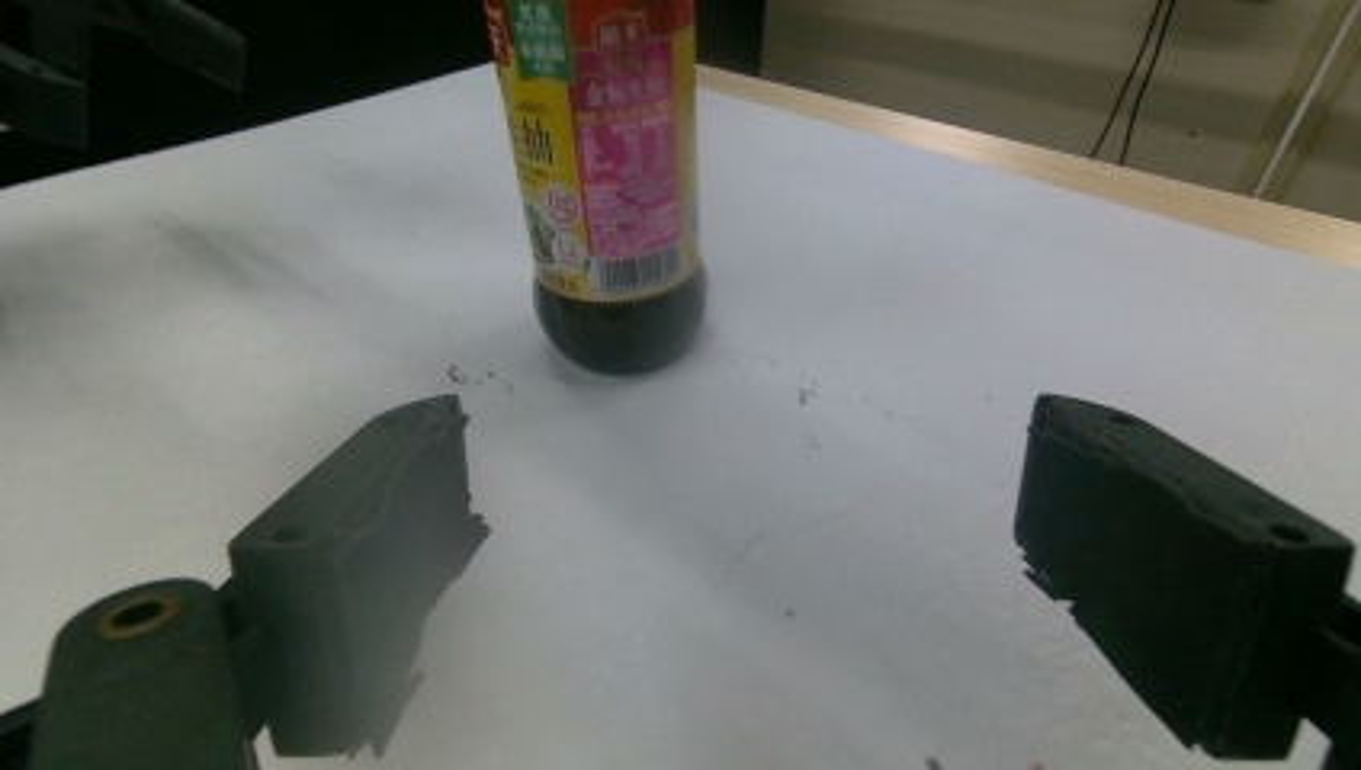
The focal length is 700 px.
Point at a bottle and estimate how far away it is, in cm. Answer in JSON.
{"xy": [611, 178], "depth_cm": 21.0}
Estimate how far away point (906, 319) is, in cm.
29.3
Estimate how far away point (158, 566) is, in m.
0.205
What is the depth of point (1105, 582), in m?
0.079
